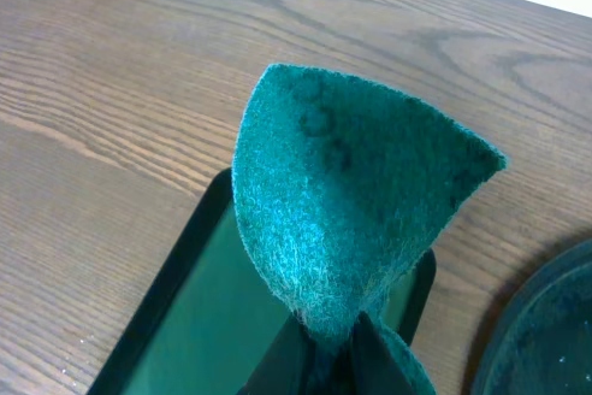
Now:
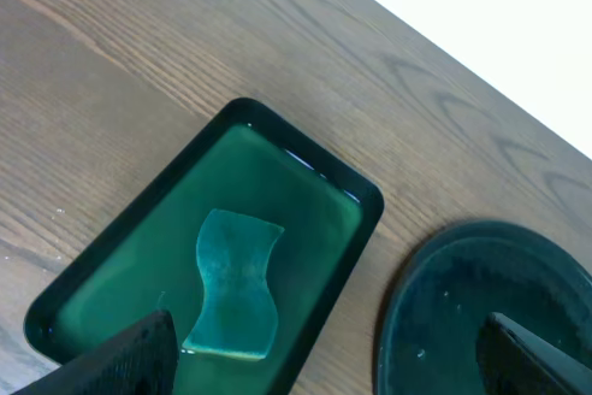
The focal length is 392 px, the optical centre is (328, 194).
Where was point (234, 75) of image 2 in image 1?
[231, 130]
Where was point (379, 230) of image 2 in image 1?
[445, 284]
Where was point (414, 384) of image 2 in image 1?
out of view
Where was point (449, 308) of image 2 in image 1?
[571, 380]
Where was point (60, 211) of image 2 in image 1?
[73, 348]
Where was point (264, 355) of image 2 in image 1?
out of view
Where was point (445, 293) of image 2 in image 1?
[561, 359]
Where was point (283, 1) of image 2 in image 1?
[276, 15]
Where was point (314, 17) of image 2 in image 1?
[317, 19]
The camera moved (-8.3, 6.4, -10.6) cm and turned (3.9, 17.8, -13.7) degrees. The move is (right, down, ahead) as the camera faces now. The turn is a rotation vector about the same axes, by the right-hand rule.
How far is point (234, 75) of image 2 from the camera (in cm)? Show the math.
In image 1: (231, 130)
Lens distortion: small
With the camera's turn undone = (231, 130) rotated by (-3.9, -17.8, 13.7) degrees = (107, 111)
Disparity in x = 107 - 234 = -127 px
Pixels from centre = 107 - 328 = -221 px
Depth = (focal length × move right - pixels from centre × move ahead) / disparity = (392 × (-8.3) - (-221) × (-10.6)) / (-127) = (-3253.6 - 2342.6) / (-127) = -5596.2 / (-127) = 44.1 cm
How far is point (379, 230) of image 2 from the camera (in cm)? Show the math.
In image 1: (445, 284)
Lens distortion: small
With the camera's turn undone = (445, 284) rotated by (-3.9, -17.8, 13.7) degrees = (295, 320)
Disparity in y = 320 - 230 = 90 px
Pixels from centre = 320 - 194 = 126 px
Depth = (focal length × move down - pixels from centre × move ahead) / disparity = (392 × 6.4 - 126 × (-10.6)) / 90 = (2508.8 - (-1335.6)) / 90 = 3844.4 / 90 = 42.7 cm
